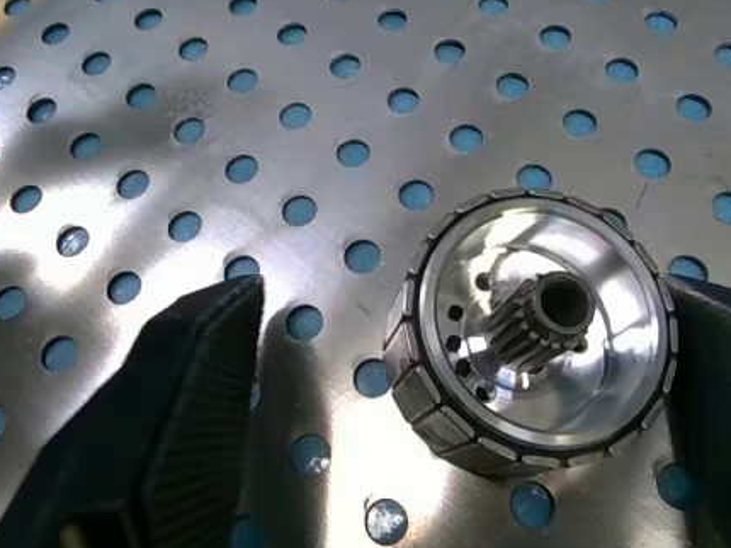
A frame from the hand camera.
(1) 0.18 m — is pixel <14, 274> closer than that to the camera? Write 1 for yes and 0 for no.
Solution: 1
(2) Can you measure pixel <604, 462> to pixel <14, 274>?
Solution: 0.106 m.
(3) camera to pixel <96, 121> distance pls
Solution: 0.135 m.
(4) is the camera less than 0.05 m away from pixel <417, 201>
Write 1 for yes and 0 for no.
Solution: 0
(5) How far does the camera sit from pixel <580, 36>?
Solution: 0.130 m.
